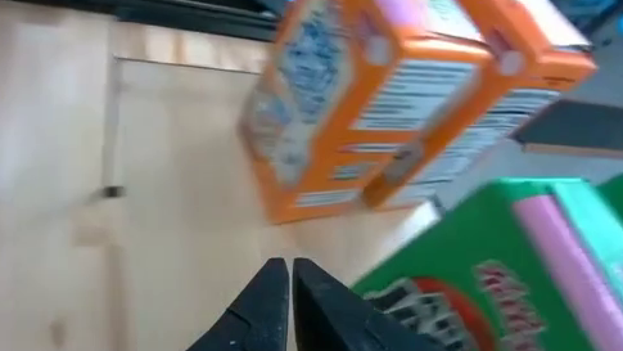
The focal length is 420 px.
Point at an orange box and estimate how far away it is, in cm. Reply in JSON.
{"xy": [379, 52], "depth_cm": 14.2}
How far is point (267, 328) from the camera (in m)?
0.068
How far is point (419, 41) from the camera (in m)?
0.136
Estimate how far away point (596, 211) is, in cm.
11.0
